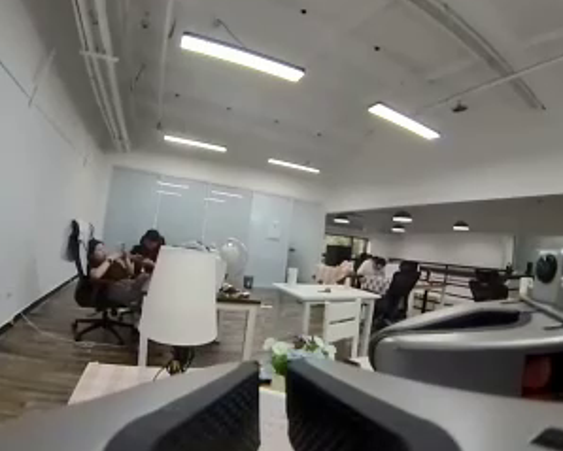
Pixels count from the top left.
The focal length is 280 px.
Is the spot at (x=380, y=106) farther from the camera than the spot at (x=29, y=61)? Write 1 for yes and 0 for no. Answer: 1
the depth at the spot at (x=410, y=97), in m? A rough figure will do. Answer: 3.7
please estimate depth for the spot at (x=8, y=216)
Report lengths in m. A rough figure will do. Answer: 1.8
Tell me the distance between the camera and the spot at (x=110, y=112). Report lengths in m. A rough figure will do. Answer: 3.3
What's the depth of the spot at (x=87, y=159) in this frame, in m? A rough figure will do. Answer: 3.7
